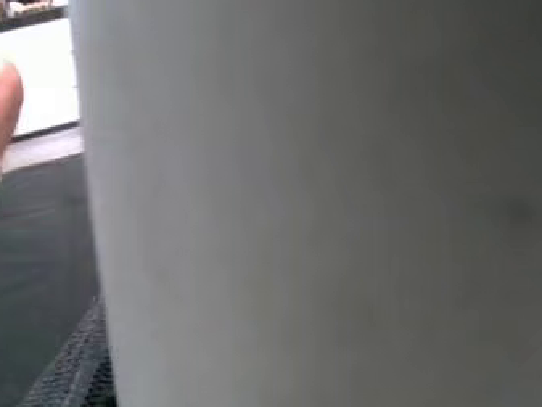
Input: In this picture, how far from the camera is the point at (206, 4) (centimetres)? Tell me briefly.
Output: Close to 5.2 centimetres.
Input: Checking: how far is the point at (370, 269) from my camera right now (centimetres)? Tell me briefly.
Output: 5.5 centimetres or so.
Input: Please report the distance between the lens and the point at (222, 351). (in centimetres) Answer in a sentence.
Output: The camera is 6.2 centimetres from the point at (222, 351).
